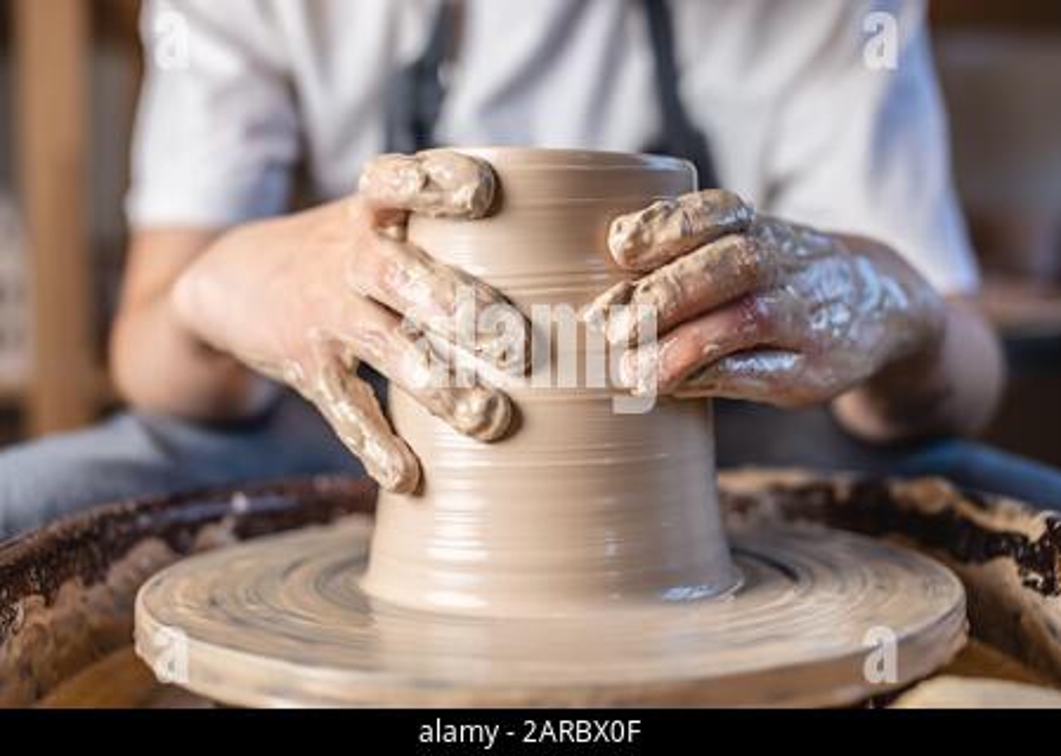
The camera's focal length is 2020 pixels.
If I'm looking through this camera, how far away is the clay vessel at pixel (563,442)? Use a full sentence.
The distance from the camera to the clay vessel at pixel (563,442) is 81.0 centimetres.

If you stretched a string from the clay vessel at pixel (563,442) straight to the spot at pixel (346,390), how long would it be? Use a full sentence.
The segment joining the clay vessel at pixel (563,442) and the spot at pixel (346,390) has a length of 10.9 centimetres.

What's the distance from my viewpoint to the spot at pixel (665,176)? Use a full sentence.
The camera is separated from the spot at pixel (665,176) by 82.8 centimetres.

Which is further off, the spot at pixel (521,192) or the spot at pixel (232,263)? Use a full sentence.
In terms of distance to the camera, between the spot at pixel (521,192) and the spot at pixel (232,263) the larger belongs to the spot at pixel (232,263).

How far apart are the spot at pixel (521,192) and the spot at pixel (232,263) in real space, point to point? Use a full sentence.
The spot at pixel (521,192) and the spot at pixel (232,263) are 24.1 centimetres apart.

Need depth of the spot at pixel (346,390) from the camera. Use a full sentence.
The spot at pixel (346,390) has a depth from the camera of 86.5 centimetres.

